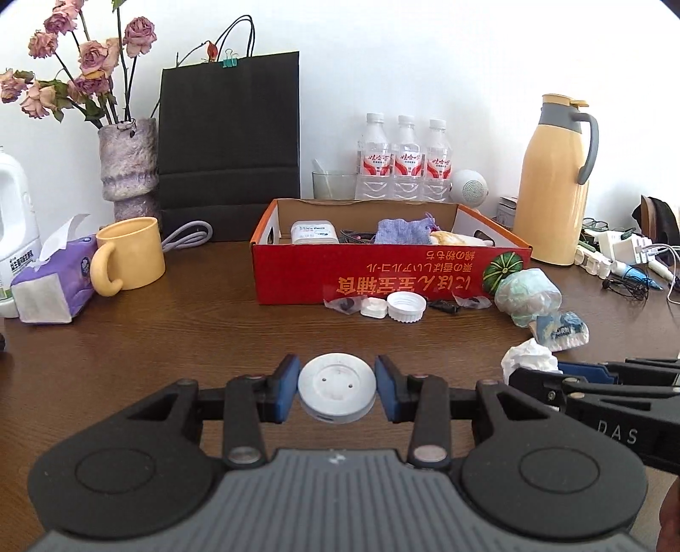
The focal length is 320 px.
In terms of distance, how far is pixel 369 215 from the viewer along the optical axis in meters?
0.533

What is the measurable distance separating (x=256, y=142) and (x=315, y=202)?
0.472ft

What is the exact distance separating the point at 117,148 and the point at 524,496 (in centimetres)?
65.4

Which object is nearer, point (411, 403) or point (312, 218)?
point (411, 403)

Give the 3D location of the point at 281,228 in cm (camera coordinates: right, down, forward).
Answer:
(-9.8, -9.6, 53.4)

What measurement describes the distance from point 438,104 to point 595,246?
48.2 cm

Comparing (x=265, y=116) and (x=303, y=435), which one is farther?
(x=265, y=116)

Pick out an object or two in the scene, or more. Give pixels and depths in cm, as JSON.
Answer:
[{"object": "white round disc", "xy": [337, 393], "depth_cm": 12.5}]

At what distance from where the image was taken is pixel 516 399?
0.265 ft

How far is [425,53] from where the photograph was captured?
1.671ft

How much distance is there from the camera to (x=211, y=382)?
23.3 cm

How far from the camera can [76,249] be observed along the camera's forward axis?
11.86 inches

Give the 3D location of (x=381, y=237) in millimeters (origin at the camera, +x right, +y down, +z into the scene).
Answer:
(60, -67, 440)

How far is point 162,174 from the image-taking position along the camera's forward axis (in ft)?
1.572

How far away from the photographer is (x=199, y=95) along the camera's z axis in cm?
43.3

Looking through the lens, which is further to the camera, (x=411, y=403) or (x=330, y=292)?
(x=330, y=292)

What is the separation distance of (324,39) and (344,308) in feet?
1.748

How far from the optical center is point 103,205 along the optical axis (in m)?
0.582
